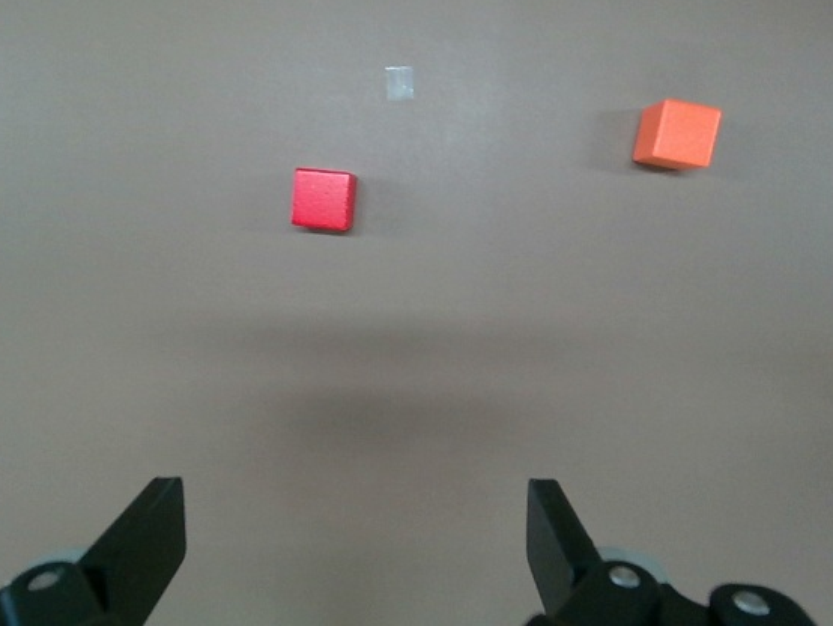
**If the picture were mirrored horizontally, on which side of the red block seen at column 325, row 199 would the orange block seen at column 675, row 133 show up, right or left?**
left

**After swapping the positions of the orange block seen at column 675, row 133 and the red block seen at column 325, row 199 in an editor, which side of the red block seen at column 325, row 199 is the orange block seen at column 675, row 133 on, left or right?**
left

